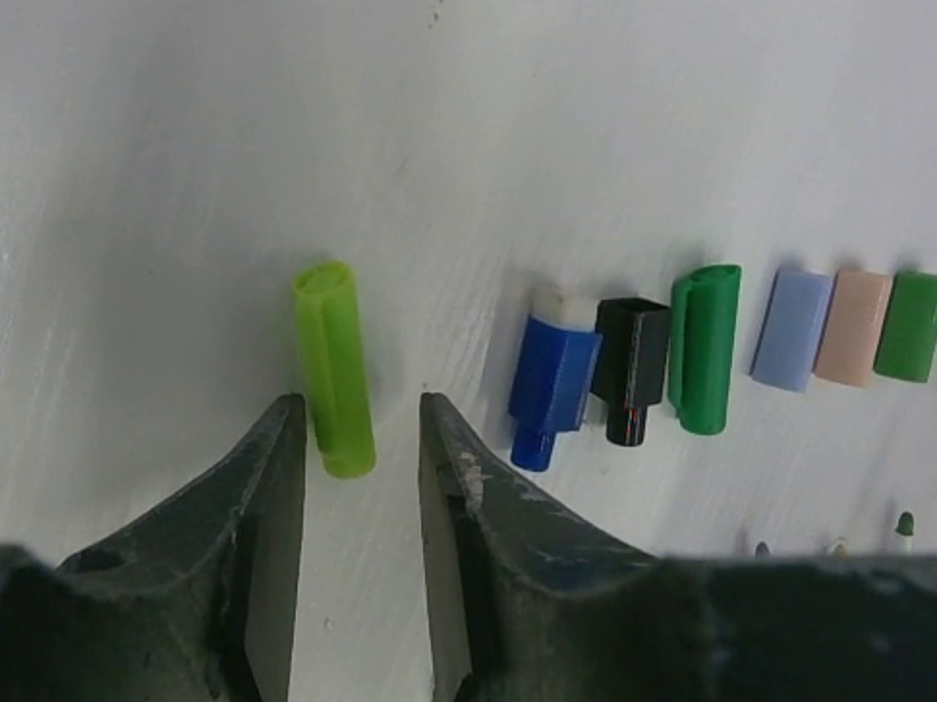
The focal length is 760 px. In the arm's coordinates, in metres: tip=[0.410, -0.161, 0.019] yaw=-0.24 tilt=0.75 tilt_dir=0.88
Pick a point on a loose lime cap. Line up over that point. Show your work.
Loose lime cap: pixel (337, 366)
Going straight down, the gripper lands at: (359, 409)
Offset right in the image: about -0.006 m
Offset up in the image: about 0.011 m
Image right, in the arm's axes = (cos(yaw), sin(yaw)) = (cos(-0.24), sin(-0.24)) = (0.971, -0.238)
Image up, in the arm's axes = (-sin(yaw), cos(yaw)) = (0.238, 0.971)
Move = offset right * image right + offset up * image up = -0.006 * (0.971, -0.238) + 0.011 * (0.238, 0.971) = (-0.003, 0.012) m
Target = tip + move = (0.410, -0.161) + (-0.003, 0.012) = (0.407, -0.149) m
Distance to move = sqrt((-0.003)^2 + 0.012^2) = 0.012 m
Lined up before moving (within 0.02 m)? 0.012 < 0.02, so yes
